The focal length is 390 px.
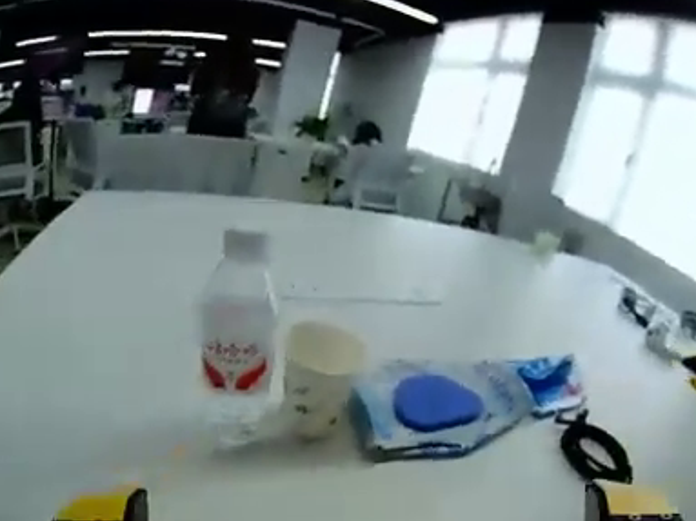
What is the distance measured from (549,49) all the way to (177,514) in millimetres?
3722

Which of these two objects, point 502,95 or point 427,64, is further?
point 427,64

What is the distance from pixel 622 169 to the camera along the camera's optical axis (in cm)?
216.1

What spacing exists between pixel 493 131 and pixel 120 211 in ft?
11.390

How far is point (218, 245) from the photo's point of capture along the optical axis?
0.682 m

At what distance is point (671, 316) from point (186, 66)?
3708 mm

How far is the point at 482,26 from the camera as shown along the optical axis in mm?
3512

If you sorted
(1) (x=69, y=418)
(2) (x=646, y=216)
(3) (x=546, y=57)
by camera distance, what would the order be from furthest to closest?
(3) (x=546, y=57) > (2) (x=646, y=216) > (1) (x=69, y=418)

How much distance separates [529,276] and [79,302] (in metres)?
1.041

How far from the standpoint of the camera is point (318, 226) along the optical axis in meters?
0.938

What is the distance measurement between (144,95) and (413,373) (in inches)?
134.28

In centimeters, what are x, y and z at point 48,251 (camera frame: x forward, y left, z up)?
(52.1, 51.5, 4.2)

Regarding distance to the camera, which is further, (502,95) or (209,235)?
(502,95)

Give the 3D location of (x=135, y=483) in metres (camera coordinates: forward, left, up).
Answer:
(0.215, 0.158, -0.155)

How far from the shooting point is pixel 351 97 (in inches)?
250.42

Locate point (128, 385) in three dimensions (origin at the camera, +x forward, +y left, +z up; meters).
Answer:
(0.308, 0.209, -0.110)

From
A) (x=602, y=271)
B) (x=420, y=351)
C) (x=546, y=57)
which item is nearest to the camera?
(x=420, y=351)

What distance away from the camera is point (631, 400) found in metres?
0.489

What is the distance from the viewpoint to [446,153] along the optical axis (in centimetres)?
409.7

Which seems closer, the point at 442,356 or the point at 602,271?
the point at 442,356

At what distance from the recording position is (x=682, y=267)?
5.651 ft

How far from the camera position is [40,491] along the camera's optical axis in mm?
175

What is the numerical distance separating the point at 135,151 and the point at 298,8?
15.165 ft
